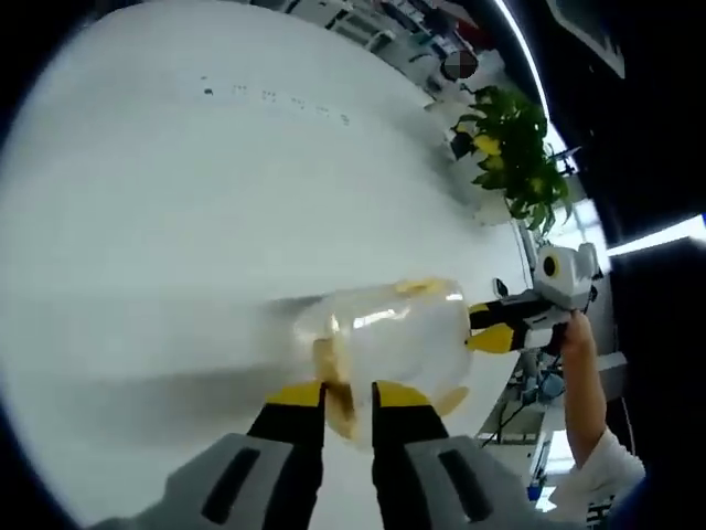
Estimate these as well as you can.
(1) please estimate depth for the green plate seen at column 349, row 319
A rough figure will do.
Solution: Not in view.
(2) Find the distance between point column 217, row 254 and the camera. A rough figure will do.
Solution: 16 cm.
(3) How far away does the plant sit from the point where this was shot? A rough figure will do.
Solution: 34 cm.
(4) What is the distance between the camera and point column 412, row 172? A rough figure will do.
Solution: 39 cm.
(5) Does the photo show a white table?
Solution: Yep.
